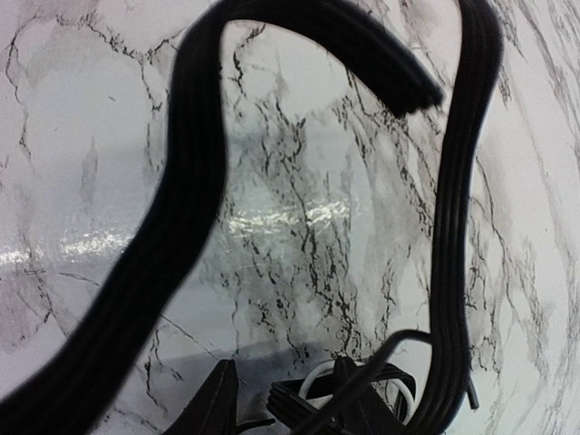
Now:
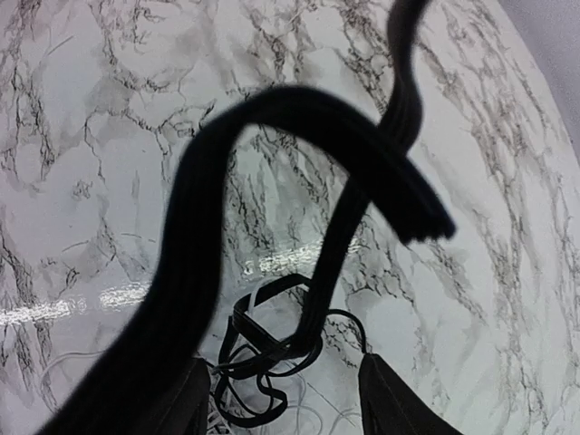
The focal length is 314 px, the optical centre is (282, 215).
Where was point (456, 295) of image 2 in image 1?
[534, 358]
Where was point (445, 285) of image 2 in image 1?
[530, 348]
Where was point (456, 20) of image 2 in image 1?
[554, 5]
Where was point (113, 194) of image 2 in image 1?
[45, 187]
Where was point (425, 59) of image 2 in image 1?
[537, 42]
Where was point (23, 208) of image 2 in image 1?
out of view
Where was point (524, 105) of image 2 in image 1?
out of view
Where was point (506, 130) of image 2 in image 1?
out of view
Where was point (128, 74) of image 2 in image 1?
out of view
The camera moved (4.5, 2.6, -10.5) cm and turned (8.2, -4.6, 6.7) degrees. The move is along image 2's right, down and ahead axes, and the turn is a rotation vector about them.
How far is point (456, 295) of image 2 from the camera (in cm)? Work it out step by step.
Same point in image 1: (534, 358)
Lens distortion: too large to triangulate
Estimated depth: about 22.0 cm
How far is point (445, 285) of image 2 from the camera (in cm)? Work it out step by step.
Same point in image 1: (530, 348)
Lens distortion: too large to triangulate
Estimated depth: about 22.0 cm
